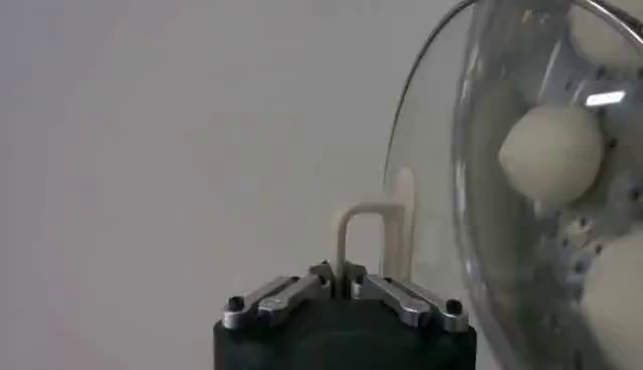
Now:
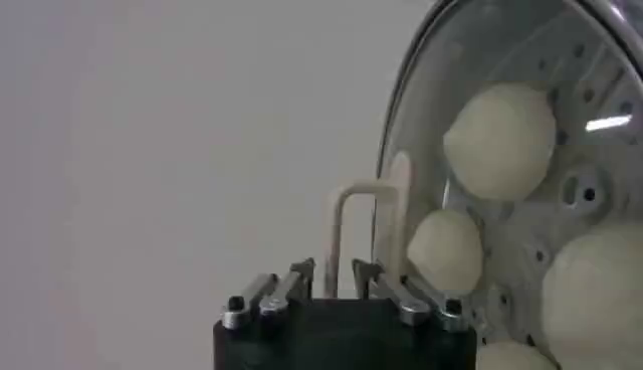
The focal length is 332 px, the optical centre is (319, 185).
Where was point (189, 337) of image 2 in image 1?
[247, 284]
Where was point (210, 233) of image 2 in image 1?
[264, 180]
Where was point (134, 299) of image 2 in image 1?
[193, 246]
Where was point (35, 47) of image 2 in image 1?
out of view
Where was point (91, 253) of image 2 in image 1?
[151, 202]
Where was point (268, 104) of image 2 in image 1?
[320, 39]
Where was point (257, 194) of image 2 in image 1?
[311, 138]
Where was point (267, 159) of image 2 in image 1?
[320, 100]
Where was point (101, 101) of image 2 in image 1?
[152, 47]
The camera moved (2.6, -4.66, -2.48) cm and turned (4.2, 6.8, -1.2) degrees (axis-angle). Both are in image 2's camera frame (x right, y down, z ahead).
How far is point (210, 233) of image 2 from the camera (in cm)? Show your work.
Match in image 1: (264, 180)
Lens distortion: small
With the camera's turn undone = (264, 180) rotated by (-4.2, -6.8, 1.2) degrees = (222, 203)
Shift in y = 203 − 233 = -30 px
Pixels from centre = 203 − 185 = 18 px
Depth = (focal length × move down − pixels from centre × move ahead) ÷ shift = (332 × (-4.66) − 18 × (-2.48)) ÷ (-30) = (-1547.12 − (-44.64)) ÷ (-30) = -1502.48 ÷ (-30) = 50.1 cm
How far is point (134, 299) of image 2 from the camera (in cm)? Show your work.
Match in image 1: (193, 246)
Lens distortion: small
With the camera's turn undone = (193, 246) rotated by (-4.2, -6.8, 1.2) degrees = (141, 272)
Shift in y = 272 − 299 = -27 px
Pixels from centre = 272 − 185 = 87 px
Depth = (focal length × move down − pixels from centre × move ahead) ÷ shift = (332 × (-4.66) − 87 × (-2.48)) ÷ (-27) = (-1547.12 − (-215.76)) ÷ (-27) = -1331.36 ÷ (-27) = 49.3 cm
